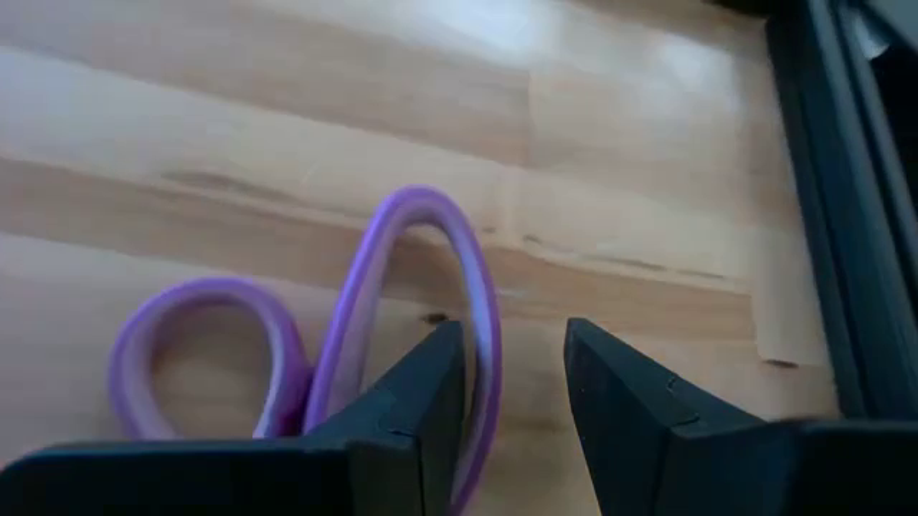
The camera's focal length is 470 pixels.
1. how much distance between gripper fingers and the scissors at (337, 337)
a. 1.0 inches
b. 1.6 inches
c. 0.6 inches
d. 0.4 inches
b
